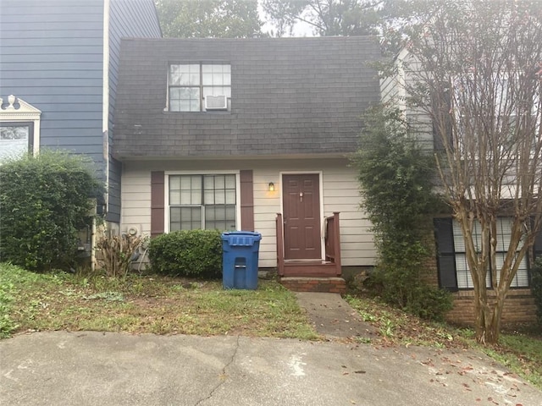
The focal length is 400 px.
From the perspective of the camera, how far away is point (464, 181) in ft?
19.1

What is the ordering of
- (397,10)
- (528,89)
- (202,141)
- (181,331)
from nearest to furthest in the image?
(181,331)
(528,89)
(397,10)
(202,141)

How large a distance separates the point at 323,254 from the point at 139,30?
26.1 feet

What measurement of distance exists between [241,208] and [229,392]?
5869 mm

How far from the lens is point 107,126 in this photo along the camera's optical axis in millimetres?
8516

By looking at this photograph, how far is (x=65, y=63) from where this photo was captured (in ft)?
28.2

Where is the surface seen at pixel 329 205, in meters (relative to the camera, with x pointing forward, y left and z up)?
(9.10, -1.31, -0.07)

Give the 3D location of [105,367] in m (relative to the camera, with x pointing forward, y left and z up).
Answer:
(3.68, 1.51, -1.50)

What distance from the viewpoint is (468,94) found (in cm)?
586

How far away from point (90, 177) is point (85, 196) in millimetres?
394

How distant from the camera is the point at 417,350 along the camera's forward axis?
4750 mm

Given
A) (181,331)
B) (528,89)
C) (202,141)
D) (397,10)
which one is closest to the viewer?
(181,331)

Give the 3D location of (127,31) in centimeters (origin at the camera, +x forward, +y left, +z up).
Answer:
(1016, 361, 432)

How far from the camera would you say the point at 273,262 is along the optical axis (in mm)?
8891

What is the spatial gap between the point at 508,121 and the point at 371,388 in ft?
14.1

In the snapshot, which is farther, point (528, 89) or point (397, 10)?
point (397, 10)

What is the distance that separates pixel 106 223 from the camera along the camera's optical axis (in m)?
8.21

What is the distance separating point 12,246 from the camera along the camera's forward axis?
23.2ft

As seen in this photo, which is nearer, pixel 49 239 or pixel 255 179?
pixel 49 239

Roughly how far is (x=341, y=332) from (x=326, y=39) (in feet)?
25.4

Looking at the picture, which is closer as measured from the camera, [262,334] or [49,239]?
[262,334]

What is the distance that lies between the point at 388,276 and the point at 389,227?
2.86 ft

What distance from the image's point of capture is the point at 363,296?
7.89m
